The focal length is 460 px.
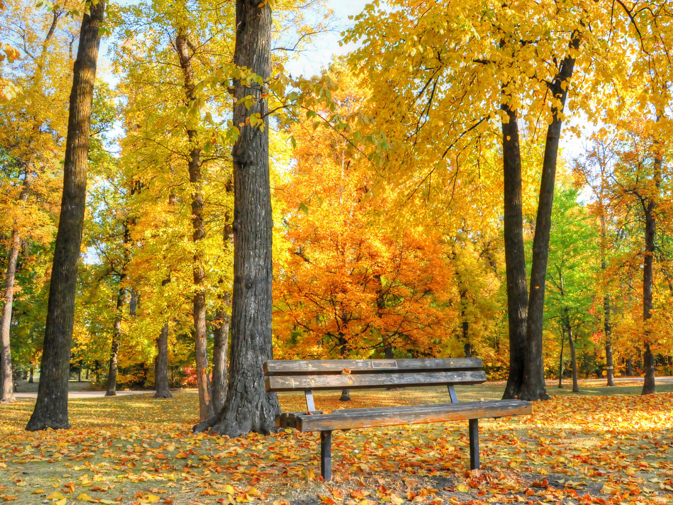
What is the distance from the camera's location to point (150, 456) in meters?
4.22

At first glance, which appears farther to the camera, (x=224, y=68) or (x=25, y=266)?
(x=25, y=266)

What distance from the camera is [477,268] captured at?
803 inches

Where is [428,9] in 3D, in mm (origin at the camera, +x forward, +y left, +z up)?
(8322, -1656, 4374)

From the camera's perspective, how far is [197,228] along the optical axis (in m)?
11.2

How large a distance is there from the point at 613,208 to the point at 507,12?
9522 millimetres

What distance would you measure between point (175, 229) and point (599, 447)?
8.85 m

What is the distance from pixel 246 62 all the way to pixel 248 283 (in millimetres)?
2823

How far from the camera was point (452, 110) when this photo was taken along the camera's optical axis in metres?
8.87

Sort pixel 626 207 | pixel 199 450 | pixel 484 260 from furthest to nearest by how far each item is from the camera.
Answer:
1. pixel 484 260
2. pixel 626 207
3. pixel 199 450

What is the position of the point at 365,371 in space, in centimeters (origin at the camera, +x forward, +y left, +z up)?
(401, -25, -103)

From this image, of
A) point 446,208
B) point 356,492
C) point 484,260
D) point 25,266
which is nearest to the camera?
point 356,492

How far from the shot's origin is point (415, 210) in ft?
36.9

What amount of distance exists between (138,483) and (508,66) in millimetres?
7847

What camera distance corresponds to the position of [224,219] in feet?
37.4

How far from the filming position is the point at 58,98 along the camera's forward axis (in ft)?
50.0

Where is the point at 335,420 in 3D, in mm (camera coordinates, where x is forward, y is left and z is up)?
(3288, 8, -1188)

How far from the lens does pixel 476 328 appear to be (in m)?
20.7

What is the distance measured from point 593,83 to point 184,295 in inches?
385

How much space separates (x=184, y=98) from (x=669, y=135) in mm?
9476

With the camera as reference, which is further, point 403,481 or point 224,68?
point 224,68

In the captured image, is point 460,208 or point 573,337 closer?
point 460,208

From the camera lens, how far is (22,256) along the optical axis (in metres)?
19.2
